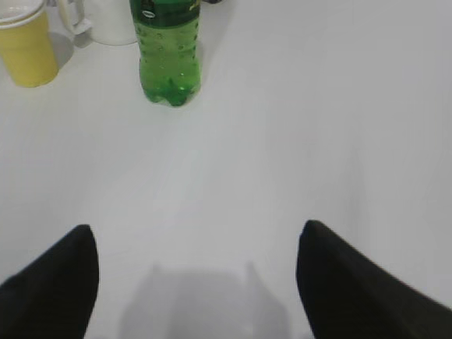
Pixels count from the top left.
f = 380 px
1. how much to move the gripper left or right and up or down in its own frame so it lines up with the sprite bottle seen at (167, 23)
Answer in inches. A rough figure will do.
1 inch left / 2 inches up
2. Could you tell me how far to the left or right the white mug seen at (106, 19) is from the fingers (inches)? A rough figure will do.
4 inches left
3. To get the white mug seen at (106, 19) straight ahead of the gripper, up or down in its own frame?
up
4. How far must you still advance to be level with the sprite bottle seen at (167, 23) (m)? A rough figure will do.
around 0.23 meters
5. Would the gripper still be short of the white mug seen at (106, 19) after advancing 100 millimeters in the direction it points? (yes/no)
yes
